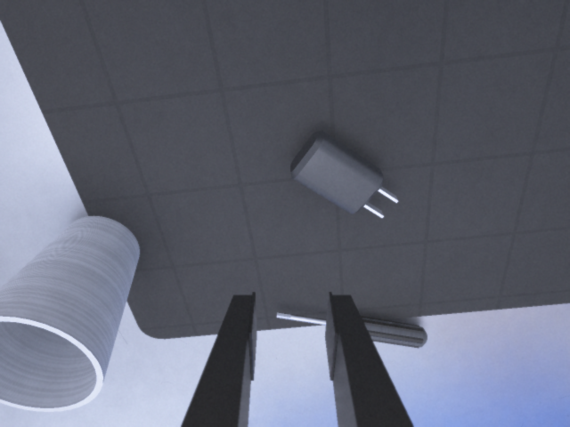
to get to the screwdriver, which way does the gripper go and how far on each axis
right 0.068 m, down 0.139 m, forward 0.126 m
Along the hand's own axes, what displacement gets it to point 123,136?
left 0.091 m, up 0.005 m, forward 0.134 m
distance gripper fingertips→the cup?
0.125 m
How far from the camera would you say the plug is?
0.218 m
